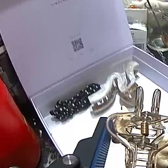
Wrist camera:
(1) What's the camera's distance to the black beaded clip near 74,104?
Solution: About 33.5 centimetres.
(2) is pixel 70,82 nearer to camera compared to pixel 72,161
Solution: No.
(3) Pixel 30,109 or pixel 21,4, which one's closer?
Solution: Pixel 21,4.
